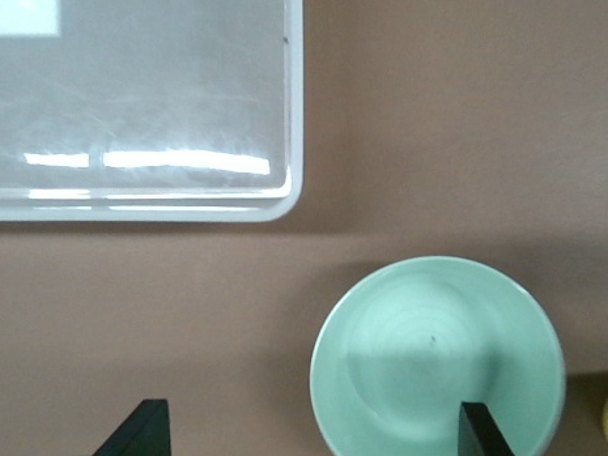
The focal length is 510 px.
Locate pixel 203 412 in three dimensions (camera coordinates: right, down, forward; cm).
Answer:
(-5.6, 10.4, 28.6)

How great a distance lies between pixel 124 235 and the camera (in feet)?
0.940

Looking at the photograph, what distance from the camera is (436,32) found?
10.64 inches

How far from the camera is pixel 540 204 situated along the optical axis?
0.268m

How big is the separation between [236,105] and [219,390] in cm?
15.8

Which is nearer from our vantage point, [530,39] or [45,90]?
[530,39]

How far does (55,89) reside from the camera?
288 millimetres

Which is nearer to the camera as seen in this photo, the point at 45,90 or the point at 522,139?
the point at 522,139

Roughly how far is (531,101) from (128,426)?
247mm

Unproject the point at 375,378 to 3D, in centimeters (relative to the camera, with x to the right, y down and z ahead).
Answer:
(4.1, 8.4, 28.0)

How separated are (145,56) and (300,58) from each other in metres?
0.084

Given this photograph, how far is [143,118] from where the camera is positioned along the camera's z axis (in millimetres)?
285

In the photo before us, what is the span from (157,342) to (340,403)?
107mm

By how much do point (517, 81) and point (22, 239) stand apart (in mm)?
284

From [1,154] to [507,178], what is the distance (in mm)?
278

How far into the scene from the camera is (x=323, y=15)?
275 mm

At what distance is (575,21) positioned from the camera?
0.264 meters

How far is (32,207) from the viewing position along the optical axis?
11.45 inches

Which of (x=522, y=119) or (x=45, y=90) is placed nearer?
(x=522, y=119)

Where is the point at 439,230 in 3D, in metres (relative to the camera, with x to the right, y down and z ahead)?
(0.075, 0.002, 0.273)

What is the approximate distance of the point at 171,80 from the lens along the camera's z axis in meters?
0.283
